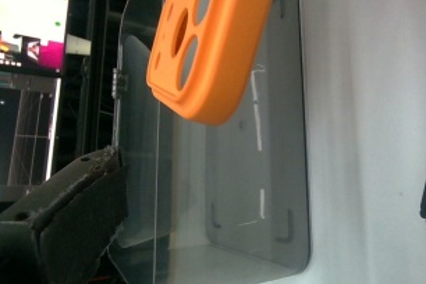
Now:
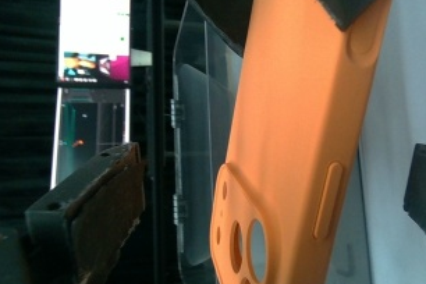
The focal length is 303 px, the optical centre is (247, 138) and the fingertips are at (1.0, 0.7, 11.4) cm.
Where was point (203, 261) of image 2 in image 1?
[133, 244]
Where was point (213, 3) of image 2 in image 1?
out of view
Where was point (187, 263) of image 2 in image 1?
[116, 246]
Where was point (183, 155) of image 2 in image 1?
[121, 126]
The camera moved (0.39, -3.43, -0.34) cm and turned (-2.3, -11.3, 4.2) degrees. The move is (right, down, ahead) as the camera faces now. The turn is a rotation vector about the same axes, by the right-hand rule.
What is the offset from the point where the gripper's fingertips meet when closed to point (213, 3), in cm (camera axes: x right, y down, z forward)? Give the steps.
In image 1: out of view, so can't triangulate
Depth by eye ≈ 11.3 cm
Right of the camera = (x − centre x) × depth / focal length = (213 − 247) × 11.3 / 303 = -1.3 cm
Down from the camera = (y − centre y) × depth / focal length = (3 − 138) × 11.3 / 303 = -5.0 cm
From the fingertips = (right, down, depth) − fingertips = (-1.3, -5.0, 11.3) − (1.0, 0.7, 11.4) = (-2.3, -5.7, -0.1) cm
Between the fingers? no
